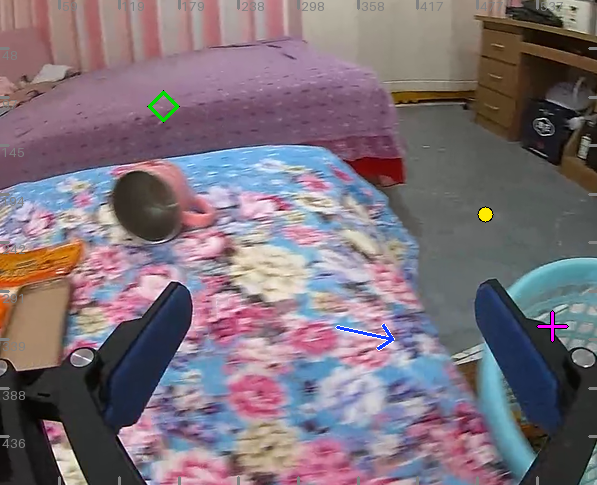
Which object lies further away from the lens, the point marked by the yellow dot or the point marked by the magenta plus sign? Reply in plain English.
It's the point marked by the yellow dot.
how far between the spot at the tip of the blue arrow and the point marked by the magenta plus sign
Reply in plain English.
Estimated: 19.7cm.
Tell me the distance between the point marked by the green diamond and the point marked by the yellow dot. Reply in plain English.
Roughly 118.5cm in a straight line.
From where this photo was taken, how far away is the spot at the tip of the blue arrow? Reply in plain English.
The spot at the tip of the blue arrow sits about 22.4cm away.
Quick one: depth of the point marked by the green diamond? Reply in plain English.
Estimated at 91.5cm.
